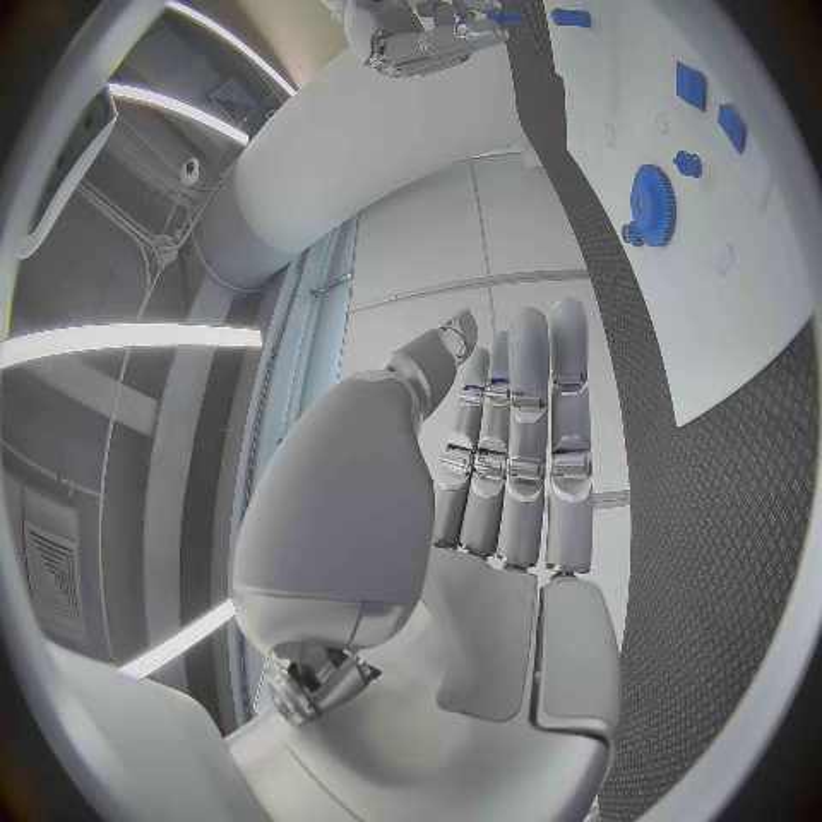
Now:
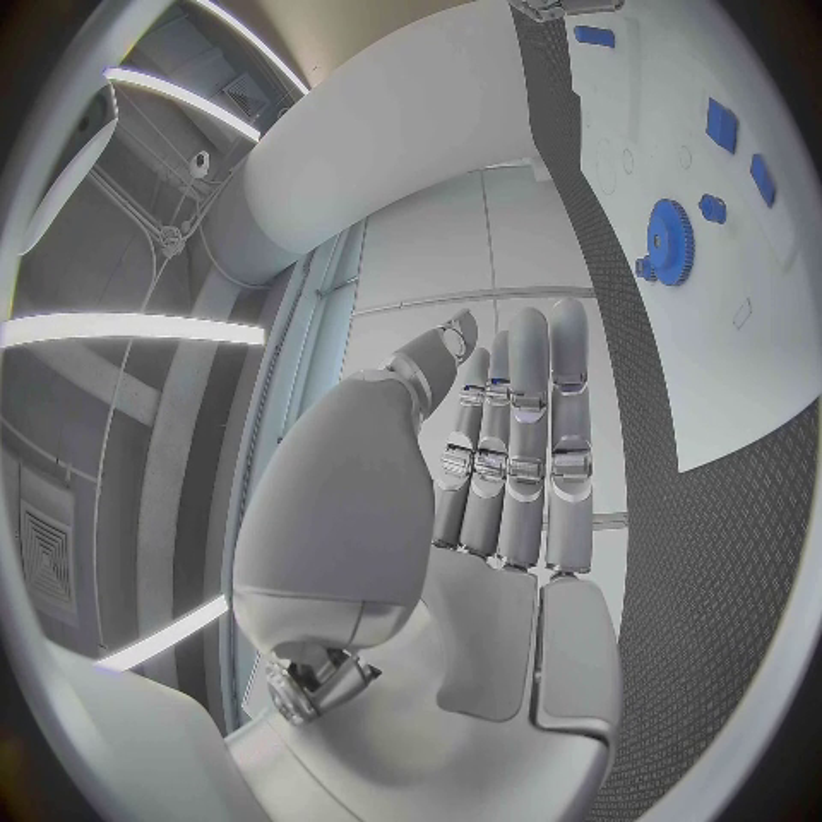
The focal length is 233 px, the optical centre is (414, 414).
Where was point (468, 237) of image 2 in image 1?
[460, 226]
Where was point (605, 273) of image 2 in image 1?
[595, 247]
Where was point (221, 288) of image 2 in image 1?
[216, 293]
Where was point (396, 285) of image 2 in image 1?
[390, 278]
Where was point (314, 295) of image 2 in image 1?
[309, 294]
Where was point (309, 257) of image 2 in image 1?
[302, 257]
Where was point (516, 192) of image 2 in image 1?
[506, 179]
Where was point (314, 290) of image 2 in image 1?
[308, 289]
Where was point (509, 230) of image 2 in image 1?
[501, 217]
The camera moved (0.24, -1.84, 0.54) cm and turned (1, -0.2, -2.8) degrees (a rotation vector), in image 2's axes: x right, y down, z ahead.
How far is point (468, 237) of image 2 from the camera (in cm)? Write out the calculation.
In image 1: (460, 226)
Lens distortion: too large to triangulate
Depth ~ 123.6 cm
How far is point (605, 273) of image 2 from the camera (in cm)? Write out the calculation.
In image 1: (595, 247)
Lens distortion: too large to triangulate
Depth ~ 26.3 cm
